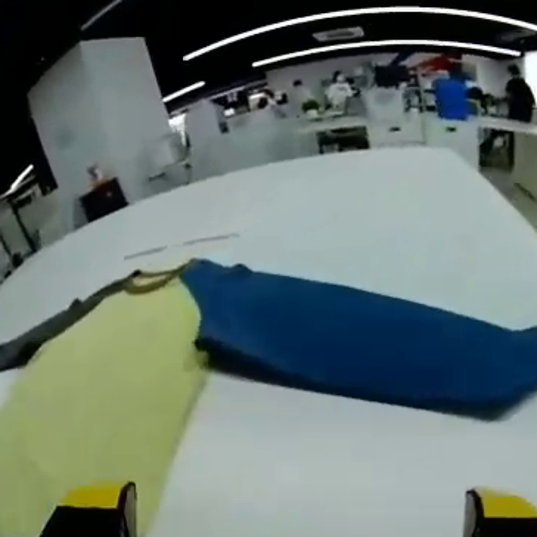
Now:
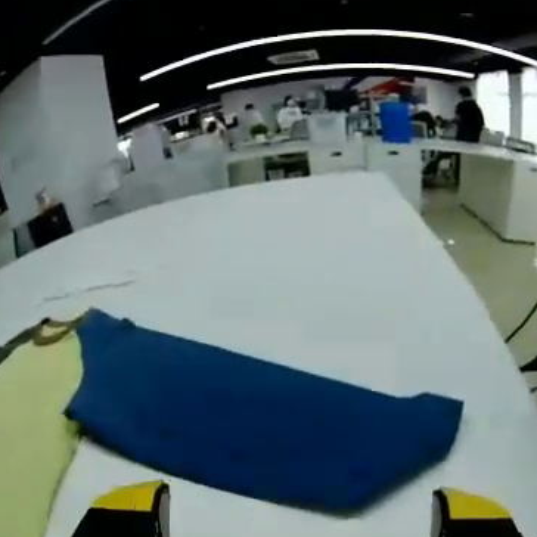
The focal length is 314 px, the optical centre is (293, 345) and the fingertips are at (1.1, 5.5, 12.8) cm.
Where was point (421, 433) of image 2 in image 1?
[534, 358]
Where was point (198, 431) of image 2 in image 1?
[340, 354]
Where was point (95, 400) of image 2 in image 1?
[225, 332]
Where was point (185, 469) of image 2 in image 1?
[333, 388]
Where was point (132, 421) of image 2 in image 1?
[269, 349]
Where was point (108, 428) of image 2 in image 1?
[246, 355]
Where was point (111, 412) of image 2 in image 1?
[246, 342]
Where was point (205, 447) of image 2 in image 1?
[350, 367]
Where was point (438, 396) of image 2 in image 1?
out of view
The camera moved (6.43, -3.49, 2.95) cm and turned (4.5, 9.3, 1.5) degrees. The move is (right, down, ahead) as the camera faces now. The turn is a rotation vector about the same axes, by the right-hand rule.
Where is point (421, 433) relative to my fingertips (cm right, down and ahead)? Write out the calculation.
Match in image 1: (534, 358)
Lens distortion: too large to triangulate
Estimated depth ≈ 17.8 cm
Right of the camera ≈ 7.9 cm
Down from the camera ≈ 5.5 cm
Offset = (right, down, depth) - fingertips = (7.9, 5.5, 17.8) - (1.1, 5.5, 12.8) = (6.8, 0.0, 5.0) cm
Between the fingers? no
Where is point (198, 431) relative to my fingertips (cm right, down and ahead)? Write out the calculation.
Match in image 1: (340, 354)
Lens distortion: too large to triangulate
Estimated depth ≈ 20.6 cm
Right of the camera ≈ -6.7 cm
Down from the camera ≈ 6.0 cm
Offset = (right, down, depth) - fingertips = (-6.7, 6.0, 20.6) - (1.1, 5.5, 12.8) = (-7.8, 0.5, 7.8) cm
Between the fingers? no
